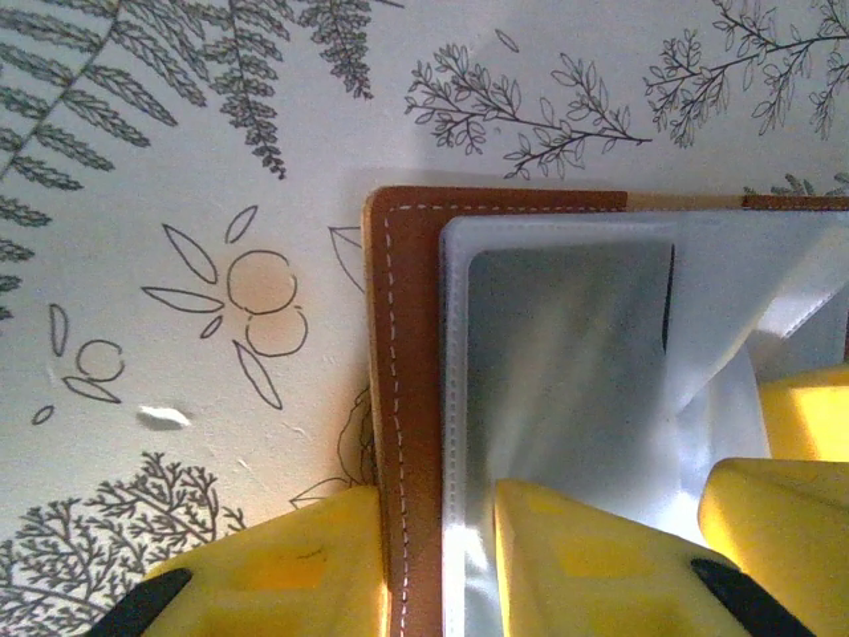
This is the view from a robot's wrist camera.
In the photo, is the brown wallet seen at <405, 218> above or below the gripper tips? above
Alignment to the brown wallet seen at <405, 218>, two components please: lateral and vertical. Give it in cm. left 0.6 and up 4.9
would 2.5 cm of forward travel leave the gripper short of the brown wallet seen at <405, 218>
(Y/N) N
